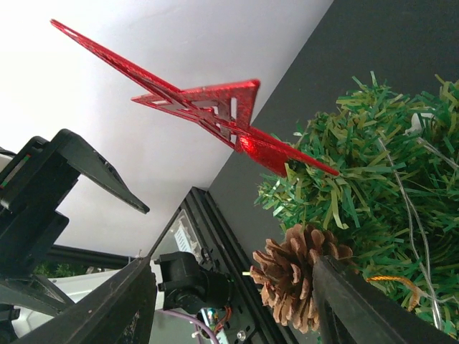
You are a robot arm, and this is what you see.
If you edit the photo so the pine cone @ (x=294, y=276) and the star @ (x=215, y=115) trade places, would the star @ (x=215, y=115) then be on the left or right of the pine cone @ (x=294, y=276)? right
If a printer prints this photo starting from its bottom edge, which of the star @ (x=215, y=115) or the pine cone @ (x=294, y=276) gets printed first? the pine cone
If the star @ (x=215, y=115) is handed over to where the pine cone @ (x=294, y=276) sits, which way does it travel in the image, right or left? right
